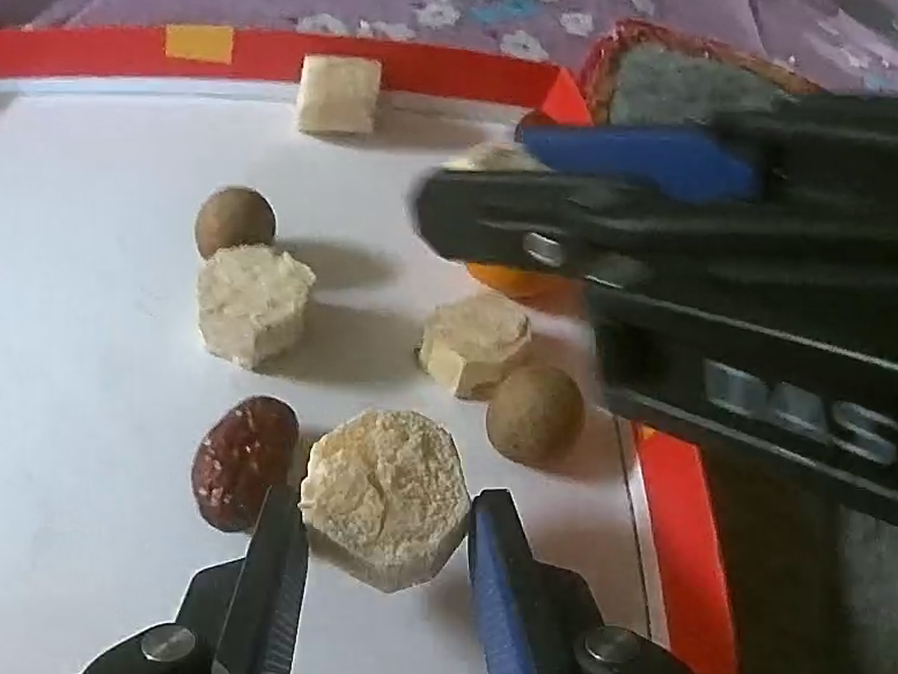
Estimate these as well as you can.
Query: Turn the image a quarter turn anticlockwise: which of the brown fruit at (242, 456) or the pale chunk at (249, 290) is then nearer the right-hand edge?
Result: the brown fruit
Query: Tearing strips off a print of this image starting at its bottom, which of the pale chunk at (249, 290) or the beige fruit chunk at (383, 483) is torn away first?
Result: the beige fruit chunk
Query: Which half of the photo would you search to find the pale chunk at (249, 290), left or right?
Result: left
